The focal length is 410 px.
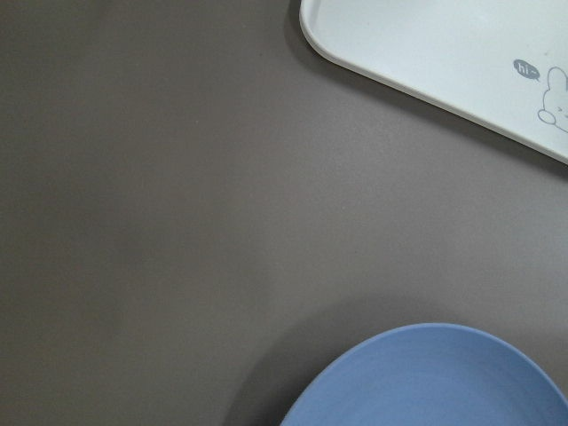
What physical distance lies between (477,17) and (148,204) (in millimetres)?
314

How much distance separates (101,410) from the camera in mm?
205

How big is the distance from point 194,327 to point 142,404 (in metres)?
0.045

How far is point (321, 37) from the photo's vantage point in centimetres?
29.6

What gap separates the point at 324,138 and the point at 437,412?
0.188 meters

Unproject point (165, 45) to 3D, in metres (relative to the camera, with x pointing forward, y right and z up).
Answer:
(0.262, -0.075, 0.108)

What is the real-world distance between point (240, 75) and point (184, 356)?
177 mm

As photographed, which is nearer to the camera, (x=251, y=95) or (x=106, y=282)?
(x=106, y=282)

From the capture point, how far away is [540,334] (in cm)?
29.5

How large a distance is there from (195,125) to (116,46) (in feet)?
0.222

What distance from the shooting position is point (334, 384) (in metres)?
0.224

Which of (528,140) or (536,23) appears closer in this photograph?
(528,140)

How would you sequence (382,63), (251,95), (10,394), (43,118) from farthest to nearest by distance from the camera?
(382,63) → (251,95) → (43,118) → (10,394)

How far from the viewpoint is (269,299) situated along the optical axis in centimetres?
24.3

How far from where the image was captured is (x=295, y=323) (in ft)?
0.802

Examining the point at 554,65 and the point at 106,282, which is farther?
the point at 554,65

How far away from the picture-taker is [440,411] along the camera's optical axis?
255 millimetres

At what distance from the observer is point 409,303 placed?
0.884 feet

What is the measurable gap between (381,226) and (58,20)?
237mm

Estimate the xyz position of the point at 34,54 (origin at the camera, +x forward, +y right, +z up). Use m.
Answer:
(0.236, -0.144, 0.093)

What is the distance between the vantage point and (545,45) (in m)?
0.369

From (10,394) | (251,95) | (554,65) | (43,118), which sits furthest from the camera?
(554,65)

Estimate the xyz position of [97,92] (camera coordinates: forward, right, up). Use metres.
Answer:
(0.242, -0.110, 0.072)
